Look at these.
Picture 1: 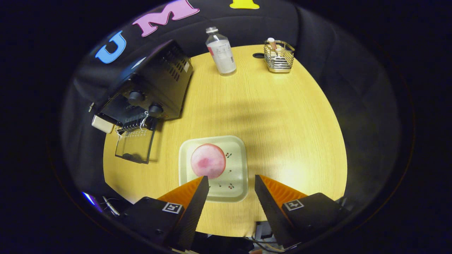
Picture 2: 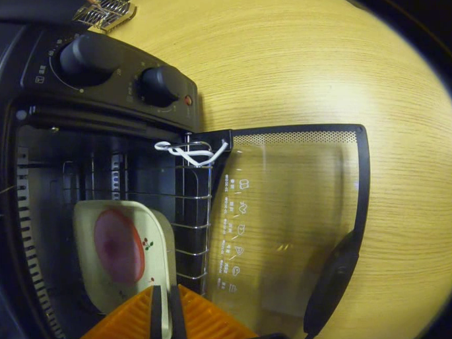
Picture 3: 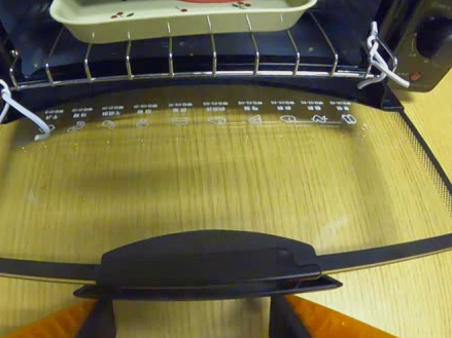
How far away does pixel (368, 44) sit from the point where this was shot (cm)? I'd estimate 18.8 cm.
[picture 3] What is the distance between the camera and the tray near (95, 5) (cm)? Around 16.7 cm.
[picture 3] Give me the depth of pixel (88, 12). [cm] About 16.1 cm.
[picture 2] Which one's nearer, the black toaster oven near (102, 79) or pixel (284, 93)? It's the black toaster oven near (102, 79).
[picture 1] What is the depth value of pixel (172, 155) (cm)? I'd estimate 26.7 cm.
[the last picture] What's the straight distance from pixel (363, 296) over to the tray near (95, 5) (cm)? Approximately 24.8 cm.
